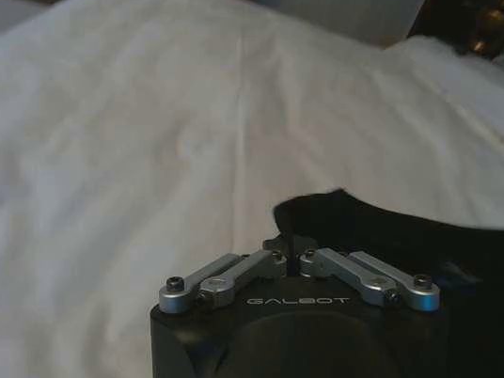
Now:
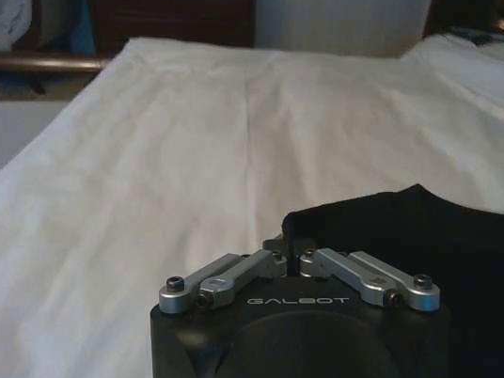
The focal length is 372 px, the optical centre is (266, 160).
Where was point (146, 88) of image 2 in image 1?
[143, 7]
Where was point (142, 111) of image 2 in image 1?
[139, 25]
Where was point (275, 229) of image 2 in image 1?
[260, 146]
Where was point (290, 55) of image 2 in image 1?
[285, 17]
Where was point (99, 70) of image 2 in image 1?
out of view
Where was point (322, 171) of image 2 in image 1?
[305, 114]
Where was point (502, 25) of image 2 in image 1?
[477, 47]
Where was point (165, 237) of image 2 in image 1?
[158, 129]
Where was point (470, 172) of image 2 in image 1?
[432, 146]
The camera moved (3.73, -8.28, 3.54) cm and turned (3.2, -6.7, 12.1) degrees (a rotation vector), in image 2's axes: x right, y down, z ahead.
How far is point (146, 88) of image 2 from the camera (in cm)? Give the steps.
Same point in image 1: (143, 7)
Lens distortion: small
With the camera's turn undone = (143, 7) rotated by (-3.2, 6.7, -12.1) degrees = (166, 58)
Parallax in y = 58 − 88 = -30 px
Pixels from centre = 58 − 160 = -102 px
Depth = (focal length × move down − pixels from centre × move ahead) ÷ parallax = (372 × (-8.28) − (-102) × 3.54) ÷ (-30) = (-3080.16 − (-361.08)) ÷ (-30) = -2719.08 ÷ (-30) = 90.6 cm
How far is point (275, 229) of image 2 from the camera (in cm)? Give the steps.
Same point in image 1: (260, 146)
Lens distortion: small
With the camera's turn undone = (260, 146) rotated by (-3.2, 6.7, -12.1) degrees = (303, 164)
Parallax in y = 164 − 229 = -65 px
Pixels from centre = 164 − 160 = 4 px
Depth = (focal length × move down − pixels from centre × move ahead) ÷ parallax = (372 × (-8.28) − 4 × 3.54) ÷ (-65) = (-3080.16 − 14.16) ÷ (-65) = -3094.32 ÷ (-65) = 47.6 cm
